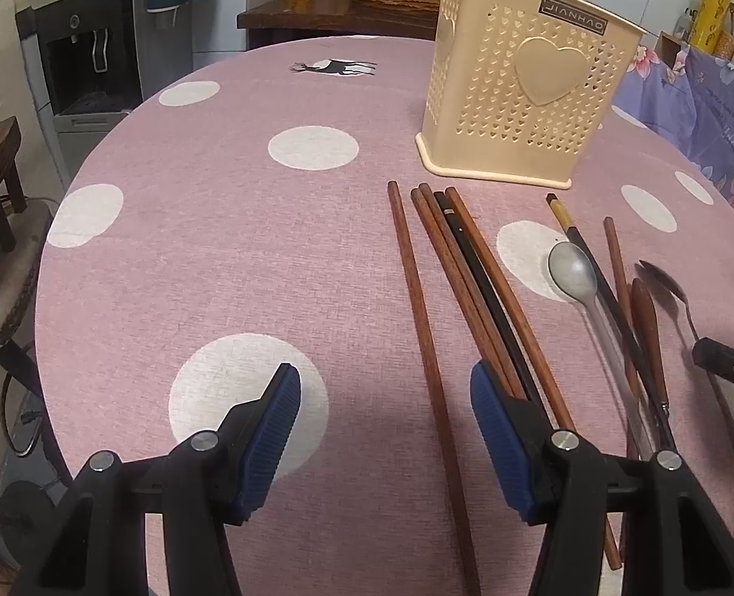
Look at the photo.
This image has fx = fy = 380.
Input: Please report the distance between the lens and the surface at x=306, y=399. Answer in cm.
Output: Roughly 15.5 cm.
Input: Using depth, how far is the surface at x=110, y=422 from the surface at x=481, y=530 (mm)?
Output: About 165 mm apart.
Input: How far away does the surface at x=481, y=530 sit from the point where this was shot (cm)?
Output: The depth is 12.5 cm.
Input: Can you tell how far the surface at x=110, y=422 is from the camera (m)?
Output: The surface at x=110, y=422 sits about 0.134 m away.
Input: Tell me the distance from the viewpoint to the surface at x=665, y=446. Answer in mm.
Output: I'd estimate 138 mm.
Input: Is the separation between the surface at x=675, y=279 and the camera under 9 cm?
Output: No.
